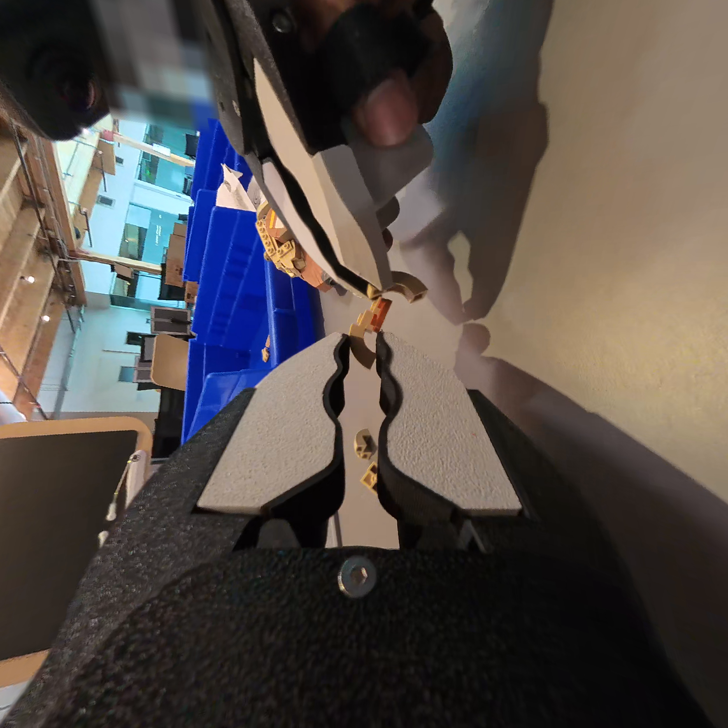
Question: Tell me the distance from the viewpoint to the tan arch at pixel column 411, row 286.
A: 14.3 cm
B: 40.6 cm
C: 20.2 cm
D: 28.7 cm
Answer: A

Question: Give me the range from the camera to the assembly at pixel column 363, row 353.
A: 13.8 cm
B: 52.2 cm
C: 21.5 cm
D: 33.5 cm
Answer: A

Question: What's the camera's distance to the spot at pixel column 551, row 299?
A: 12.9 cm
B: 24.0 cm
Answer: A

Question: In this picture, how far from the camera is the spot at pixel column 709, row 368?
A: 9.0 cm
B: 4.6 cm
C: 1.2 cm
D: 2.3 cm
Answer: A

Question: Estimate the distance from the camera to the spot at pixel column 544, row 314.
A: 3.0 cm
B: 27.2 cm
C: 6.3 cm
D: 13.1 cm
Answer: D

Question: Can you tell how far the spot at pixel column 569, row 617 is from the camera?
A: 8.4 cm
B: 4.5 cm
C: 15.7 cm
D: 2.4 cm
Answer: B

Question: The spot at pixel column 62, row 72 closer than the spot at pixel column 70, row 462?
A: Yes
B: No
Answer: A

Question: How far is it from the assembly at pixel column 363, row 353 over to the tan arch at pixel column 411, row 286?
A: 1.8 cm
B: 3.8 cm
Answer: B

